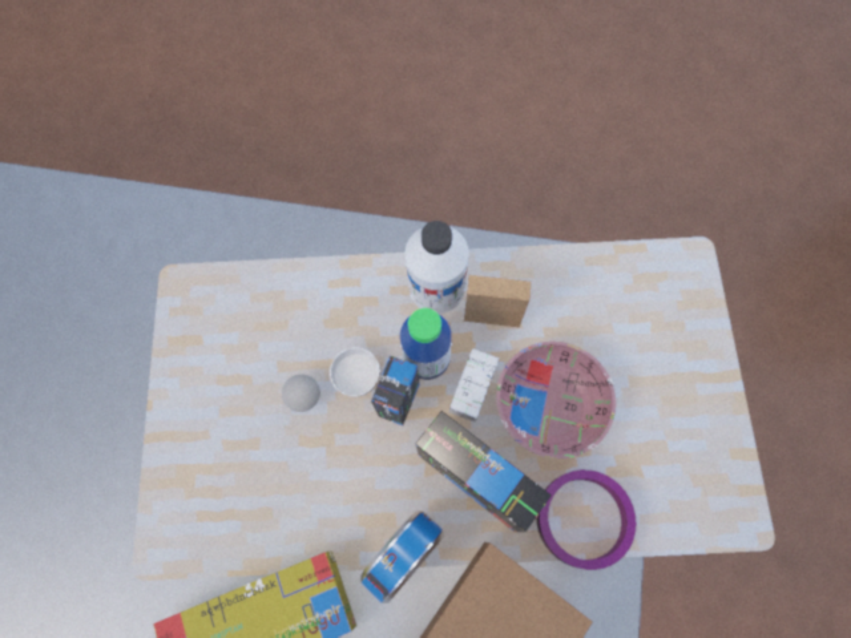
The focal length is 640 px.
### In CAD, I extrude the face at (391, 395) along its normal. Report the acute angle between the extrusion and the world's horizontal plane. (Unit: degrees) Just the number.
90

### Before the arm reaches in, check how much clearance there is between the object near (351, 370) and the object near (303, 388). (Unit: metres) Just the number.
0.014

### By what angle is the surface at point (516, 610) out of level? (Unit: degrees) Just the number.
0

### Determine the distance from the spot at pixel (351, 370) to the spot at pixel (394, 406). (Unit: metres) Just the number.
0.110

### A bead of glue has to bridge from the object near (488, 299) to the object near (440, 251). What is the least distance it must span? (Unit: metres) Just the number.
0.006

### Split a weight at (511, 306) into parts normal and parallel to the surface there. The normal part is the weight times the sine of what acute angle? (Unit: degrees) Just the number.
0

